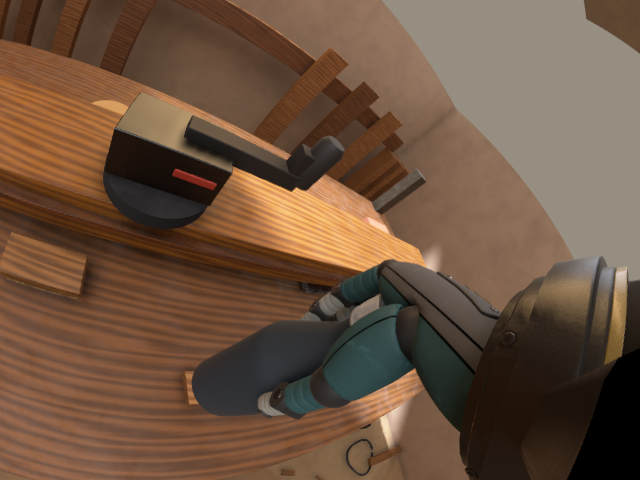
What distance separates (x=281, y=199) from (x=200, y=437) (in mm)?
465

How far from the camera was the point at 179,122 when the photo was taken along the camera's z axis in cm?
27.1

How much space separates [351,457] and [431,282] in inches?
70.60

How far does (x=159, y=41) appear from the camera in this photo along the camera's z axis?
36.31 inches

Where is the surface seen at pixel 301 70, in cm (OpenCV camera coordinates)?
(-10.0, -92.0, 115.9)

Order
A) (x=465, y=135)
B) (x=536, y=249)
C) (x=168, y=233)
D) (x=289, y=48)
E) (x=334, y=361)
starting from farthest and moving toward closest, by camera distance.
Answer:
1. (x=465, y=135)
2. (x=536, y=249)
3. (x=289, y=48)
4. (x=168, y=233)
5. (x=334, y=361)

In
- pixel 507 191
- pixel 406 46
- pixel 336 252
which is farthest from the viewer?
pixel 507 191

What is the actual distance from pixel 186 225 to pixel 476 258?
1.73 metres

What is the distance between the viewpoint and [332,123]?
142.1 centimetres

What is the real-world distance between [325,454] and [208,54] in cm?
245.8

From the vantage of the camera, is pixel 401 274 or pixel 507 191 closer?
pixel 401 274

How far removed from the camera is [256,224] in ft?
1.41

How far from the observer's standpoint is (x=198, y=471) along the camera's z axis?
21.6cm

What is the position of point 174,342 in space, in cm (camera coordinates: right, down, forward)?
(-22.0, 15.5, 31.7)

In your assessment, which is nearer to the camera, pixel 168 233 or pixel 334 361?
pixel 334 361

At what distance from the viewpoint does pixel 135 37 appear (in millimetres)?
672

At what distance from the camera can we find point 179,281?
1.242 feet

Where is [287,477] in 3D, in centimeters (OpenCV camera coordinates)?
(-16.8, 122.9, 89.3)

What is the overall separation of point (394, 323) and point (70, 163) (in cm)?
40.6

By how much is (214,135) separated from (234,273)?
10.90 inches

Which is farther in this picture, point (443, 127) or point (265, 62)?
point (443, 127)

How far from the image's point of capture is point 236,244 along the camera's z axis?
15.34 inches

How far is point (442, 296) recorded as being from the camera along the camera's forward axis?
0.227 feet
